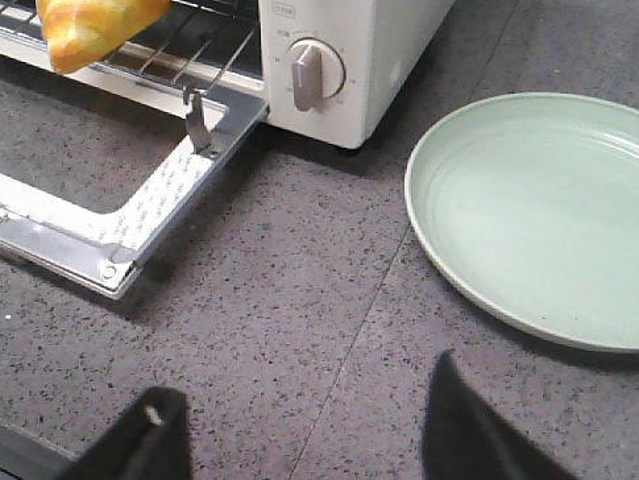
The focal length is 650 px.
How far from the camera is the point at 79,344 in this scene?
13.17 inches

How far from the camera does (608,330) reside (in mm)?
345

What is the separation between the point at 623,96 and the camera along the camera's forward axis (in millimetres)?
486

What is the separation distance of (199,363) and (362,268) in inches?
4.25

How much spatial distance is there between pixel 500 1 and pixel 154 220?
38.6cm

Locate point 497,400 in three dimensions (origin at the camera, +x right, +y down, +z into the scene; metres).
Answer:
(0.087, 0.078, 0.322)

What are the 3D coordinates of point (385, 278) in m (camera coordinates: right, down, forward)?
(0.037, 0.022, 0.369)

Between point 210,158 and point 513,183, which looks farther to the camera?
point 513,183

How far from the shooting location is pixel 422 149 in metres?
0.402

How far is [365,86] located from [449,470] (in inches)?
11.43

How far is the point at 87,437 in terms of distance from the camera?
30.2cm

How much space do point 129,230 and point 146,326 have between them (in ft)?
0.172

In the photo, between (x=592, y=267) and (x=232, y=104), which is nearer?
(x=592, y=267)

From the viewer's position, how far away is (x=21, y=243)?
0.334 m

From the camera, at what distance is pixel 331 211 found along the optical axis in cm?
40.3

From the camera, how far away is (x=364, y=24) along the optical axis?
0.336 metres

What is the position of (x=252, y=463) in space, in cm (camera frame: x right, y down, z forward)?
(-3.1, 10.3, 29.7)

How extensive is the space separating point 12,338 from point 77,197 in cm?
10.5

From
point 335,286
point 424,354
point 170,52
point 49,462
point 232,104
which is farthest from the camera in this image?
point 170,52

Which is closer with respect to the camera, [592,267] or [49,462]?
[49,462]

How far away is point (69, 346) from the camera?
33.4 cm

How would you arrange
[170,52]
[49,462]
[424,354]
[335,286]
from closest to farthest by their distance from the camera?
[49,462] < [424,354] < [335,286] < [170,52]

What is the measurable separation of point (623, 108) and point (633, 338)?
165 millimetres
